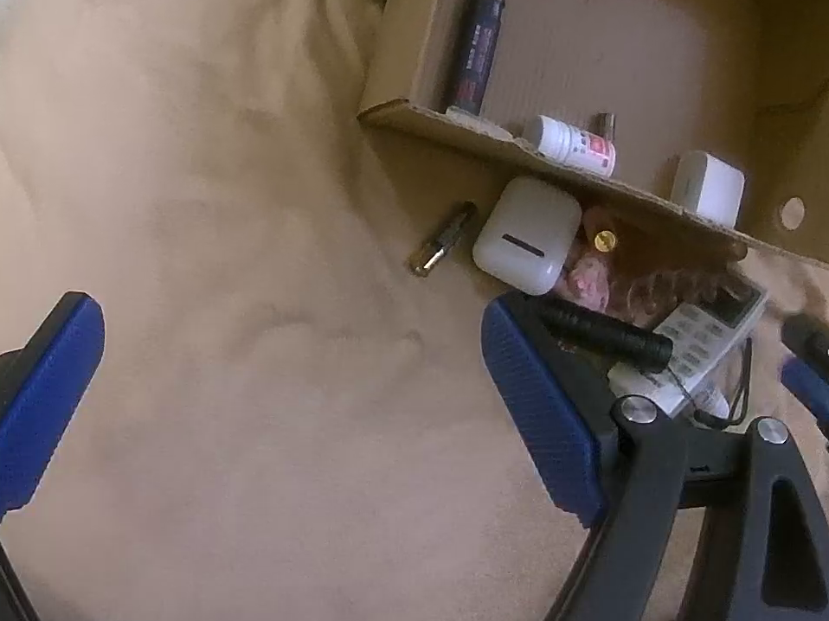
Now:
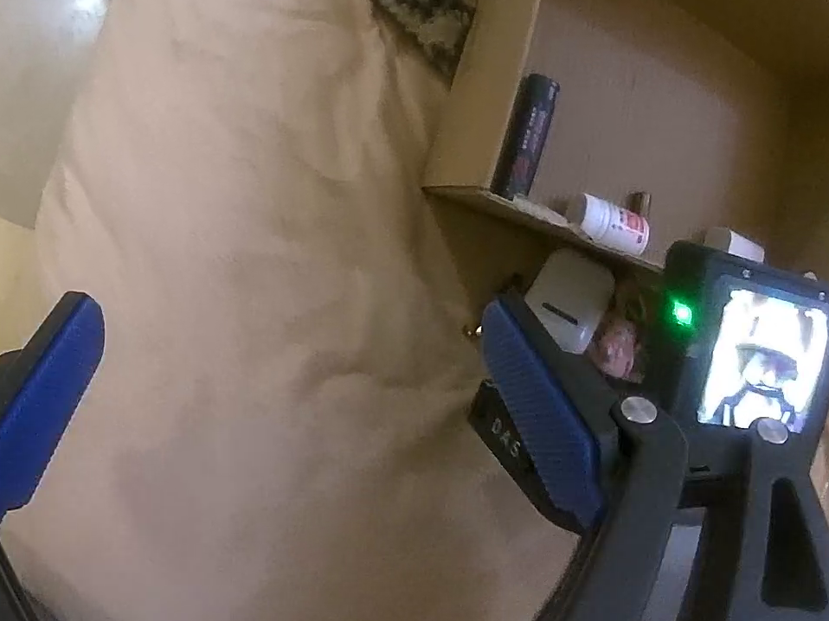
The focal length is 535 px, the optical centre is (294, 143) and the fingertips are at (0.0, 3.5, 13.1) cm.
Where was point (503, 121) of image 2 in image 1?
[438, 39]
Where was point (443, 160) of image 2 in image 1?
[378, 86]
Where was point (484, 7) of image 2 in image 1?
out of view
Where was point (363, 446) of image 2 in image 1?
[309, 405]
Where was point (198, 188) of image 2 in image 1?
[115, 135]
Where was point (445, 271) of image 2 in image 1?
[385, 204]
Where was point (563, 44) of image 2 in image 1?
out of view
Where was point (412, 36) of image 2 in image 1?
out of view
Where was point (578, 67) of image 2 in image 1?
out of view
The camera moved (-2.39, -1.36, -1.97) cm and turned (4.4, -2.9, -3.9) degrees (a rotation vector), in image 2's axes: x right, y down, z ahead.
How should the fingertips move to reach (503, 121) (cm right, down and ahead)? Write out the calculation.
Match in image 1: (438, 39)
Lens distortion: too large to triangulate
Depth by eye ≈ 18.7 cm
Right of the camera ≈ 7.7 cm
Down from the camera ≈ -0.8 cm
Offset = (right, down, depth) − fingertips = (7.7, -0.8, 18.7) − (0.0, 3.5, 13.1) = (7.7, -4.3, 5.6) cm
Between the fingers? no
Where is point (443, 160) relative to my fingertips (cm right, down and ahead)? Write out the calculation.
Match in image 1: (378, 86)
Lens distortion: too large to triangulate
Depth by eye ≈ 25.1 cm
Right of the camera ≈ 7.2 cm
Down from the camera ≈ 0.8 cm
Offset = (right, down, depth) − fingertips = (7.2, 0.8, 25.1) − (0.0, 3.5, 13.1) = (7.2, -2.7, 12.0) cm
Between the fingers? no
